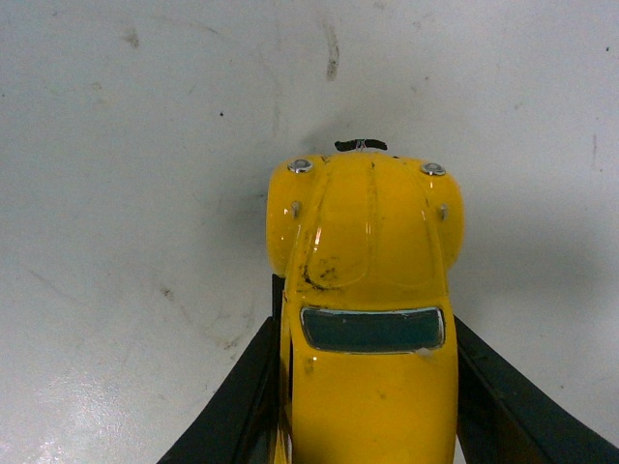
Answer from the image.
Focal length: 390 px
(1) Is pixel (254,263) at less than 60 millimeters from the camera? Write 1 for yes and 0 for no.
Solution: 0
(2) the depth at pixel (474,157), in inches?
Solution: 4.6 inches.
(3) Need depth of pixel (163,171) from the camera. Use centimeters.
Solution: 10.5 centimeters.
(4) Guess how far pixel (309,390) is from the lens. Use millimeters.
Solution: 73 millimeters.
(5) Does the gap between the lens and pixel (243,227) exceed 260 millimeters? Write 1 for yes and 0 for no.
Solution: 0
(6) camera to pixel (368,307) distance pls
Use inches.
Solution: 3.1 inches.
